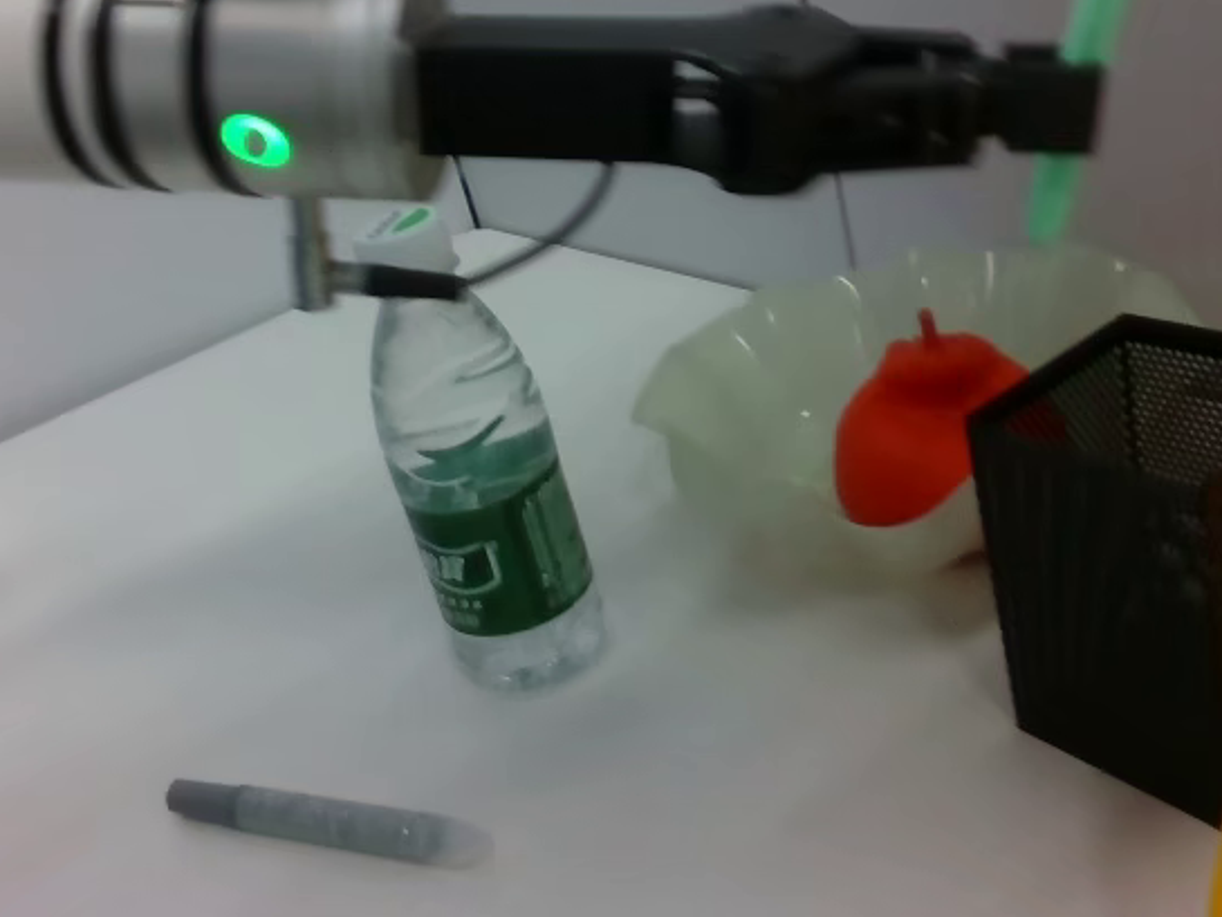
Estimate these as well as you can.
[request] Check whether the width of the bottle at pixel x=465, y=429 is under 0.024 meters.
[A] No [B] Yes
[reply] A
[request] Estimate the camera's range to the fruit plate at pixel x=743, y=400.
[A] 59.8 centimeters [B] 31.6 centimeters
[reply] A
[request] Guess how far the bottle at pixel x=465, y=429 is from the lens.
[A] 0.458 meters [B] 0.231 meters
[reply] A
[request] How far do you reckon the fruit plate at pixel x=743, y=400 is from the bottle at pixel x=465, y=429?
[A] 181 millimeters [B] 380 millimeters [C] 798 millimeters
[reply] A
